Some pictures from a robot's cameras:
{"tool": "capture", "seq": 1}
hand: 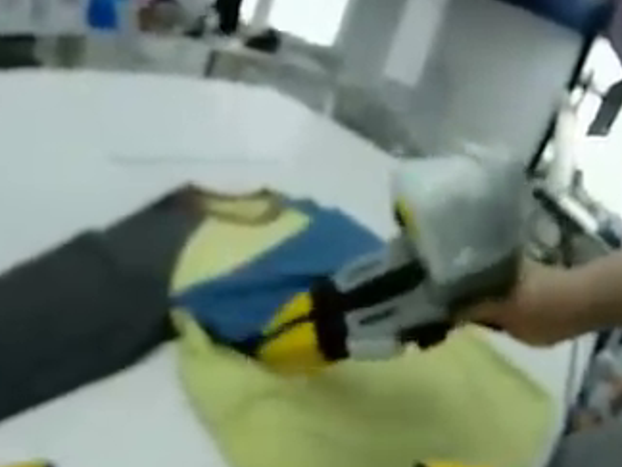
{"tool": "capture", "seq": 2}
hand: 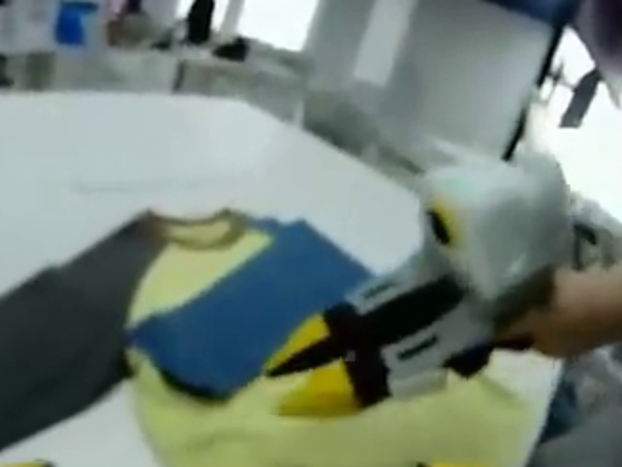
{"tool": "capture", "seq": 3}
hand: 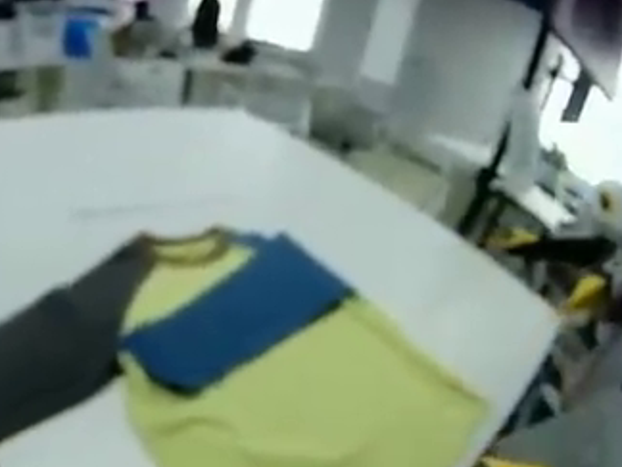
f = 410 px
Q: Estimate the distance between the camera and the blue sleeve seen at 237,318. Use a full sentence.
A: In camera coordinates, the blue sleeve seen at 237,318 has a depth of 43.9 cm.
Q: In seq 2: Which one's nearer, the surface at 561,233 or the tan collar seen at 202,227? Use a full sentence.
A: Weighing the surface at 561,233 against the tan collar seen at 202,227 for camera distance, the nearer is the surface at 561,233.
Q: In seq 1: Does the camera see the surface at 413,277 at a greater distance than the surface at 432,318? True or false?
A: true
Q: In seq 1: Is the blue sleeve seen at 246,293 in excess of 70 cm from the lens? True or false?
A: false
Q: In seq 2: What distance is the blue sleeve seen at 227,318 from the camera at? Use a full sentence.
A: The blue sleeve seen at 227,318 is at a depth of 34.7 cm.
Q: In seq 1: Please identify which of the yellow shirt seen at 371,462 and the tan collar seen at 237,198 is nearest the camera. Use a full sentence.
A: Of the two, the yellow shirt seen at 371,462 and the tan collar seen at 237,198, the one nearest the camera is the yellow shirt.
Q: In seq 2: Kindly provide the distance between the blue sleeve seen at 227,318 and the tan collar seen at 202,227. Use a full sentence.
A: The tan collar seen at 202,227 lies at a distance from the blue sleeve seen at 227,318 of about 16.2 cm.
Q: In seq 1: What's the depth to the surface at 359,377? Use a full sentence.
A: The surface at 359,377 appears at a camera distance of 30.6 cm.
